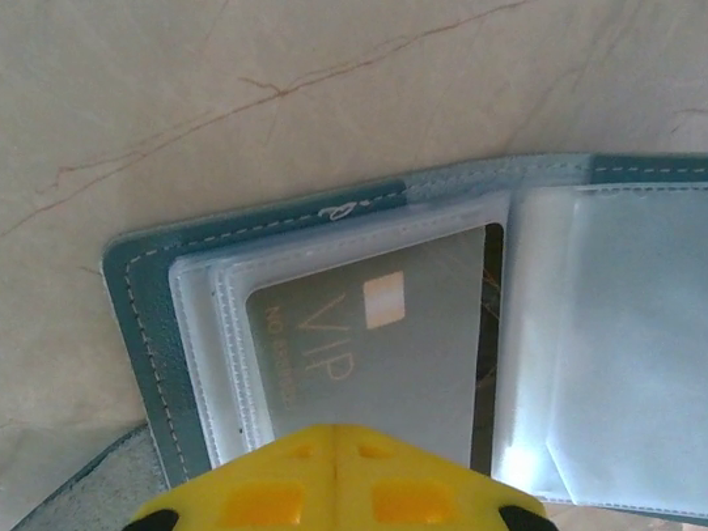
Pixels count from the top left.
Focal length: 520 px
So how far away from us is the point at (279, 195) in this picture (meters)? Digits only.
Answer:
0.095
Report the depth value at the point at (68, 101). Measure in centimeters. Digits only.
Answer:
7.5
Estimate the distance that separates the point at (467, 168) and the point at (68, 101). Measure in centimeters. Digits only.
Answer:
7.5
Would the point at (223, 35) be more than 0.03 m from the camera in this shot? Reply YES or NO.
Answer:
YES.
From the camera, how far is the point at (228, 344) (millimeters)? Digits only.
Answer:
92
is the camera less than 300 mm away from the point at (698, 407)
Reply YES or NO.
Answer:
YES.
